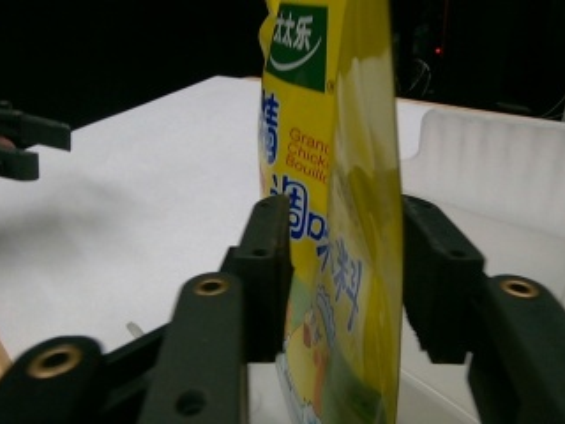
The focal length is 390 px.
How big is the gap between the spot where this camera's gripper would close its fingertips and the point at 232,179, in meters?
0.315

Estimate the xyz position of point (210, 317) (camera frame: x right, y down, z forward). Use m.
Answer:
(-0.011, 0.017, 0.063)

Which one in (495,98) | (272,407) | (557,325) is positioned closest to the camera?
(557,325)

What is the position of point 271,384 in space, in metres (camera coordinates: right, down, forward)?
(-0.006, 0.095, 0.212)

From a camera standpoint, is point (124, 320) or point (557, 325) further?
point (124, 320)

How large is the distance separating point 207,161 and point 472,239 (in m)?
0.310

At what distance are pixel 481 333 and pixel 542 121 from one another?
0.208 m

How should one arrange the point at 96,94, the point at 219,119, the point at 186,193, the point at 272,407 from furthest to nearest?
the point at 96,94 > the point at 219,119 > the point at 186,193 > the point at 272,407

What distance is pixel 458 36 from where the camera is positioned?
1706mm

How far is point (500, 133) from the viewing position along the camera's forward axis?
9.07 inches

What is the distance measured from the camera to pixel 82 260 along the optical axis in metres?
0.343

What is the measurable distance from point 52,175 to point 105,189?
0.104m

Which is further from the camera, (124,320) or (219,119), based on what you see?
(219,119)

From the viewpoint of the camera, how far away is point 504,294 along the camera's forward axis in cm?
6.5

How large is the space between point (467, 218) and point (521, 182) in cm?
5.2

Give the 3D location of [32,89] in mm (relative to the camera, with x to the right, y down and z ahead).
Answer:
(-701, -346, 1124)

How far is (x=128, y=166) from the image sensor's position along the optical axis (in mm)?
486

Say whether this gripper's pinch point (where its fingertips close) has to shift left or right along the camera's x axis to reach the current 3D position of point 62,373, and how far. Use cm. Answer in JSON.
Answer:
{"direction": "left", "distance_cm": 4.8}

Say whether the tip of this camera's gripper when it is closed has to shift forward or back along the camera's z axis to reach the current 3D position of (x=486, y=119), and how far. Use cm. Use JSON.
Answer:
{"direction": "forward", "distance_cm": 12.2}

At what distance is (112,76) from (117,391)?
4.429 feet

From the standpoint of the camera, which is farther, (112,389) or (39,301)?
(39,301)

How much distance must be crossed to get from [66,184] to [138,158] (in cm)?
8.7

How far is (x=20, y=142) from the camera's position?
0.348 m

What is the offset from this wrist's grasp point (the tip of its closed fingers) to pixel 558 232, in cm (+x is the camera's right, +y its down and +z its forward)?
(15.7, 0.6, 11.7)

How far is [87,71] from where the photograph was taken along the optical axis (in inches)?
46.86

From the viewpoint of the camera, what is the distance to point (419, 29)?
1.786 metres

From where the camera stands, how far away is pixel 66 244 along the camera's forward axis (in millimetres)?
367
